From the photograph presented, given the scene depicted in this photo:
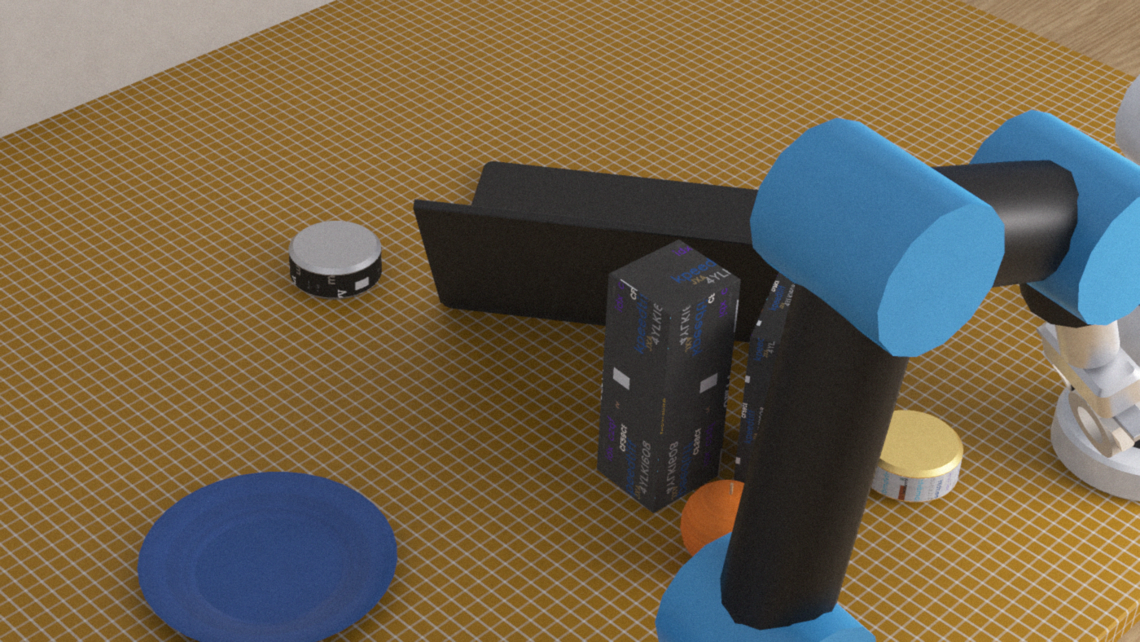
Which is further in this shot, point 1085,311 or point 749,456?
point 749,456

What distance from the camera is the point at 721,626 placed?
1.337 metres

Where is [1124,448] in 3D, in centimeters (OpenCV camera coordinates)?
(40.9, 9.4, 148.2)

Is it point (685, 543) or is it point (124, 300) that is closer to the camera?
point (685, 543)

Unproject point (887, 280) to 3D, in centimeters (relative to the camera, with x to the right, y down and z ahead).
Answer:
(18.0, -2.3, 113.6)

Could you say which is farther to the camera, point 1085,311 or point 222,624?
point 222,624

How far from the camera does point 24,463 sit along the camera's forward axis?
164.4 cm

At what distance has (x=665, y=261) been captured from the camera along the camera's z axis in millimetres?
1560

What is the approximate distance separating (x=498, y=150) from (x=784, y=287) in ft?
1.813

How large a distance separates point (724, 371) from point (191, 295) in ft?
1.746

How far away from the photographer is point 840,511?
1.271 meters

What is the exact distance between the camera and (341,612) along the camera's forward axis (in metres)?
1.507

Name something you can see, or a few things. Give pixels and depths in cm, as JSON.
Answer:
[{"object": "plate", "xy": [267, 560], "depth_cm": 156.0}]

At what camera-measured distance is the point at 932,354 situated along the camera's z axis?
1.809m

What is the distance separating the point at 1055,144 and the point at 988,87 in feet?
2.972

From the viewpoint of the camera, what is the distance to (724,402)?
5.301ft

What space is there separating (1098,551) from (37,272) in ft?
3.204

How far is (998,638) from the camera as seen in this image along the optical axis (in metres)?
1.529
